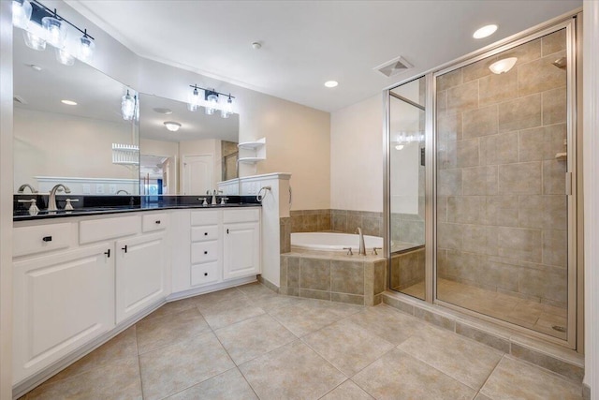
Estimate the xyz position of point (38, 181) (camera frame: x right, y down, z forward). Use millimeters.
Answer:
(-1914, -137, 1744)

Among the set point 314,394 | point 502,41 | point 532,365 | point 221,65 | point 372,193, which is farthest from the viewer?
point 372,193

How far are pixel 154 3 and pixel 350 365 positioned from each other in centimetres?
283

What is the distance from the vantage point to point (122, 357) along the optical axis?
148cm

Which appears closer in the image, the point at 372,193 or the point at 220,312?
the point at 220,312

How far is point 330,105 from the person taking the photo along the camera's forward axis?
145 inches

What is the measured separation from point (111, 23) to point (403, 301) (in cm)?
344

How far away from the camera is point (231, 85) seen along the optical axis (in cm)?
307

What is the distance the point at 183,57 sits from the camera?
98.2 inches

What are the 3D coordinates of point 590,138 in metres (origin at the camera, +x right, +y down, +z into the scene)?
(1.20, -0.25, 0.98)

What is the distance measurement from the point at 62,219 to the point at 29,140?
0.88m

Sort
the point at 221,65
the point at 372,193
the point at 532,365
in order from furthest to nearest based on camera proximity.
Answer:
1. the point at 372,193
2. the point at 221,65
3. the point at 532,365

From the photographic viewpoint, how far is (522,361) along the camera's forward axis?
1447mm

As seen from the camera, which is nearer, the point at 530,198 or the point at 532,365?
the point at 532,365

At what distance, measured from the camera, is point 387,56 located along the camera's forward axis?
241 cm

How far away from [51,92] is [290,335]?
8.42 feet

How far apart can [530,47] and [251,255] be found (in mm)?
3099

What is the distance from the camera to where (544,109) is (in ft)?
6.82

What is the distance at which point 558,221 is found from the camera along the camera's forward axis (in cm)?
203

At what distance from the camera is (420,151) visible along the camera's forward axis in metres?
2.41

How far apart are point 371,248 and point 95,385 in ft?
7.52

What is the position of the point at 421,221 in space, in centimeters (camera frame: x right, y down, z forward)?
(115, 20, 224)

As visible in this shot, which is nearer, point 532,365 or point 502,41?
point 532,365
